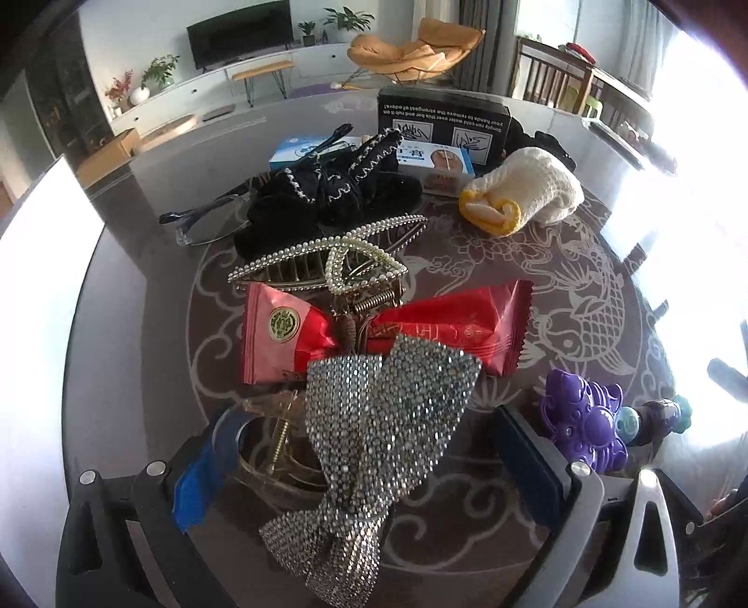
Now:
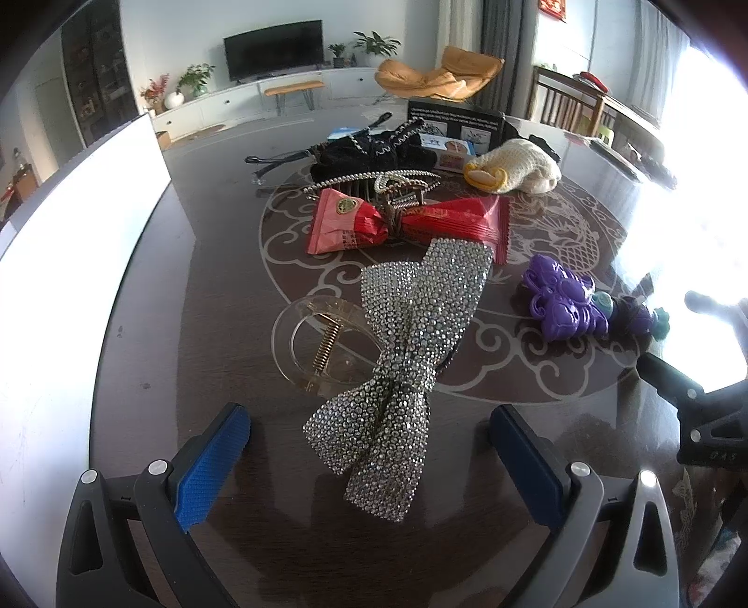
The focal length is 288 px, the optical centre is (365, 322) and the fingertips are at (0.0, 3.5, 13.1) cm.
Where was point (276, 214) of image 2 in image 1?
[205, 301]
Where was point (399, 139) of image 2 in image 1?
[363, 169]
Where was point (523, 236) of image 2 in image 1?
[539, 309]
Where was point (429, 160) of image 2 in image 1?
[410, 193]
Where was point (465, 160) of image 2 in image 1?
[461, 182]
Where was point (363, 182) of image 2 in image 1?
[311, 255]
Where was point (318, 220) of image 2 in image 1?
[250, 335]
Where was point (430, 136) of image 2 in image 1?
[411, 144]
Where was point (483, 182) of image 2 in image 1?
[487, 220]
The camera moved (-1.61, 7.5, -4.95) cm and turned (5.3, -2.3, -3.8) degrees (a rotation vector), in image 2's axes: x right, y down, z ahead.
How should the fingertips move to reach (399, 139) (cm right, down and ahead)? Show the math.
Match in image 1: (363, 169)
Lens distortion: too large to triangulate
Depth ≈ 18.5 cm
Right of the camera ≈ 2.5 cm
Down from the camera ≈ -13.9 cm
Offset = (right, down, depth) - fingertips = (2.5, -13.9, 18.5) - (0.0, 3.5, 13.1) = (2.5, -17.4, 5.4) cm
Would the fingertips close on that exact spot? no
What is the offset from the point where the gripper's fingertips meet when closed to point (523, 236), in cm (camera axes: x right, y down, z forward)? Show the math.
Match in image 1: (539, 309)
Lens distortion: too large to triangulate
Depth ≈ 18.2 cm
Right of the camera ≈ 11.6 cm
Down from the camera ≈ -6.4 cm
Offset = (right, down, depth) - fingertips = (11.6, -6.4, 18.2) - (0.0, 3.5, 13.1) = (11.6, -9.9, 5.1) cm
Would the fingertips close on that exact spot? no
